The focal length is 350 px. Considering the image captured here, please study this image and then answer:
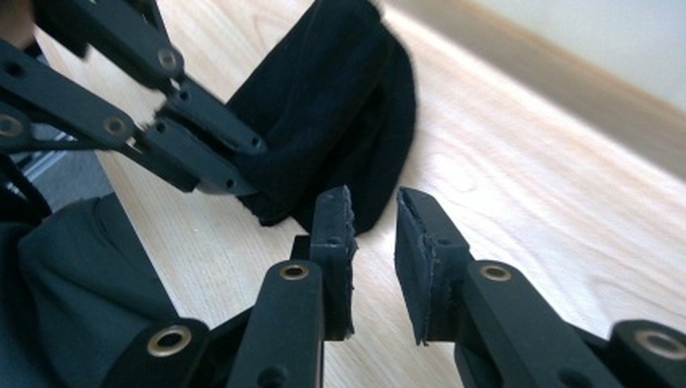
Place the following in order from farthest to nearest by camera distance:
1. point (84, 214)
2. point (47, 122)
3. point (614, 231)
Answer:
1. point (84, 214)
2. point (614, 231)
3. point (47, 122)

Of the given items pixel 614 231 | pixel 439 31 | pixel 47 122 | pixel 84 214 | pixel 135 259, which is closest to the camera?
pixel 47 122

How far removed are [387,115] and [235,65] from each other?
10.7cm

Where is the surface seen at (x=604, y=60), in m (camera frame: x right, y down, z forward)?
(0.109, -0.056, 0.144)

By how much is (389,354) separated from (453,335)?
6.1 centimetres

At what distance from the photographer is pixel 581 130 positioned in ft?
0.480

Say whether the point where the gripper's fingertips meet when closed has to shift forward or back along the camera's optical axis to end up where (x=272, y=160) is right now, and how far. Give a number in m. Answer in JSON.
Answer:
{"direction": "forward", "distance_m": 0.021}

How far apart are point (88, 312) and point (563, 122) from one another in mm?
282

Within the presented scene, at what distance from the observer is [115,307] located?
0.214 metres

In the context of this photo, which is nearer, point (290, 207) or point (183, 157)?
point (183, 157)

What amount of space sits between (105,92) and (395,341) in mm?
233

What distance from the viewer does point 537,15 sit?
153mm

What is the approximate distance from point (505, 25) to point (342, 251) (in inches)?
6.35

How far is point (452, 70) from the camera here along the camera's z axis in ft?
0.568

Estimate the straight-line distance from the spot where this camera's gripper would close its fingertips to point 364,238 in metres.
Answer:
0.038

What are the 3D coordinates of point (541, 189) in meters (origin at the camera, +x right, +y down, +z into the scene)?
(0.081, -0.002, 0.141)

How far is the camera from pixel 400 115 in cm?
16.0

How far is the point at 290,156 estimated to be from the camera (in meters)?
0.137

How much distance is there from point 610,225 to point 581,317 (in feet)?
0.121

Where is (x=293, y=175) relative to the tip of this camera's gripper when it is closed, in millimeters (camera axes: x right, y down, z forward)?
(-28, -16, 27)

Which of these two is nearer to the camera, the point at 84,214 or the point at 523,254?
the point at 523,254

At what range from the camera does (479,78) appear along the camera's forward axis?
16.7cm

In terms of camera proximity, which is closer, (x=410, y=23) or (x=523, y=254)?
(x=523, y=254)

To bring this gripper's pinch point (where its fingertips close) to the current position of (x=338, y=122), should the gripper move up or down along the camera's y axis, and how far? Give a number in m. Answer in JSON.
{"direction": "up", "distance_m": 0.037}

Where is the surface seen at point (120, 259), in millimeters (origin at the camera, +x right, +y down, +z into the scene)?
(-141, 41, 223)

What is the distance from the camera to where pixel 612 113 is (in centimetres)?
14.6

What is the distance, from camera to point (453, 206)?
146 mm
